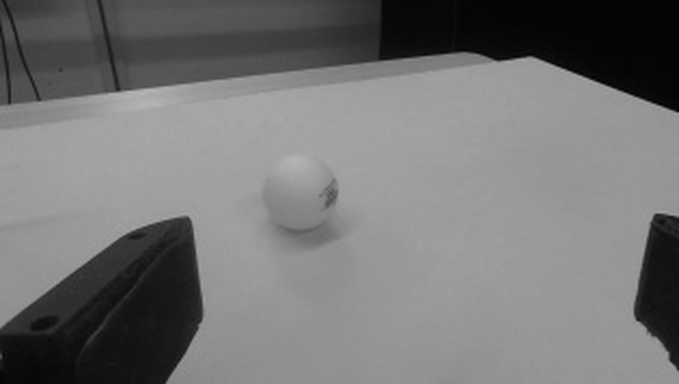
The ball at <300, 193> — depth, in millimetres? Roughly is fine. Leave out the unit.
235
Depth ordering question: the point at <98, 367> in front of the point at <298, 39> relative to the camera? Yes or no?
yes
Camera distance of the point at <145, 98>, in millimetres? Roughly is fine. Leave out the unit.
439
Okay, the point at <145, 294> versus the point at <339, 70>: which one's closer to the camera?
point at <145, 294>
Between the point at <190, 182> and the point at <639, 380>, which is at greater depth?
point at <190, 182>
